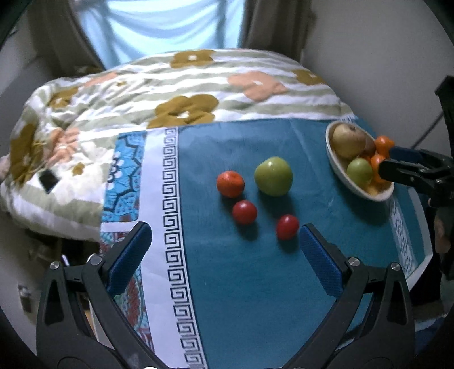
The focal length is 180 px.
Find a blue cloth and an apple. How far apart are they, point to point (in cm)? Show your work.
Blue cloth: pixel (189, 31), depth ≈ 101.8 cm
Apple: pixel (273, 177), depth ≈ 21.9 cm
Gap across the image ≈ 117.8 cm
Depth gap = 101.8 − 21.9 = 79.9 cm
Total distance = √(gap across the image² + depth gap²) = √(117.8² + 79.9²) = 142.3 cm
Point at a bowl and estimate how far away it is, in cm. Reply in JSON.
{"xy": [336, 164], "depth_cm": 25.0}
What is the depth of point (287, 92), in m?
0.746
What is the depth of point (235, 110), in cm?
63.9
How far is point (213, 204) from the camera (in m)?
0.239
